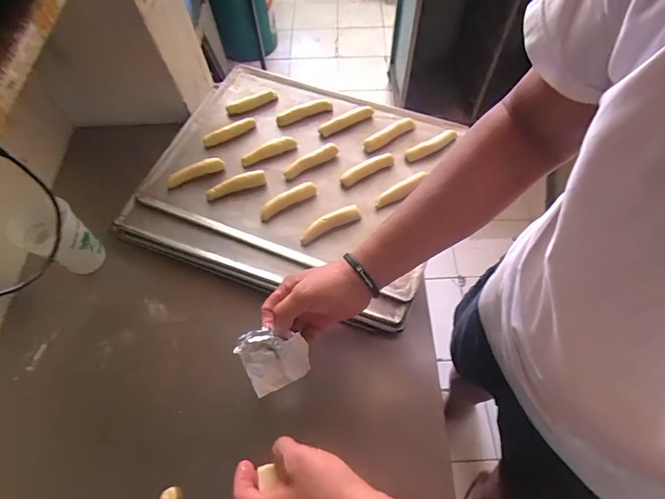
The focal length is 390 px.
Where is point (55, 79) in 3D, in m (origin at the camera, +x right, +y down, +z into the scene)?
(-0.476, -0.292, 0.663)

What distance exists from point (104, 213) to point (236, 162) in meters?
0.297

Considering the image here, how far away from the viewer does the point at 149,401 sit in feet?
1.628

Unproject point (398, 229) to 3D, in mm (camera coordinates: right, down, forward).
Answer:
(71, -21, 417)

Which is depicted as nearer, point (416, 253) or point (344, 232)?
point (416, 253)

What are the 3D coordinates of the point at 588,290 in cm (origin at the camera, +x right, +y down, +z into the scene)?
(18.3, 2.9, 27.5)

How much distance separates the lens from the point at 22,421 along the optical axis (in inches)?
19.01

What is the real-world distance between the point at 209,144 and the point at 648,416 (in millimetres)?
637

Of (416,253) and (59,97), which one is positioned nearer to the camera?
(416,253)

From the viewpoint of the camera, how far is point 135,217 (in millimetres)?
584

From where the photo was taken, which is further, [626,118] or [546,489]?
[546,489]

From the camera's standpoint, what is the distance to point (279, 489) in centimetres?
34.4

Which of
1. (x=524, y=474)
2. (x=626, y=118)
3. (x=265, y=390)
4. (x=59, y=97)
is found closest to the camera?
(x=626, y=118)

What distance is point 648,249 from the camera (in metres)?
0.226

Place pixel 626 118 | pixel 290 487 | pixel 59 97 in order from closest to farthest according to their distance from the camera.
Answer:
pixel 626 118 → pixel 290 487 → pixel 59 97

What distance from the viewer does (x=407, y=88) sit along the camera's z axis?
1.862 meters

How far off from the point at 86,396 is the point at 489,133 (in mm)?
574

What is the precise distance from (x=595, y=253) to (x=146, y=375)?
1.684 ft

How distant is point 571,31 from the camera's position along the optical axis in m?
0.286

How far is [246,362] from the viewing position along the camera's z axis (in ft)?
1.371

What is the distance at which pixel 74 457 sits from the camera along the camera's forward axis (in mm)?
471

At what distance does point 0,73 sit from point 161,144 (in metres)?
0.377

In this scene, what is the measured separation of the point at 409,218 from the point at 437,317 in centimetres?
109.5
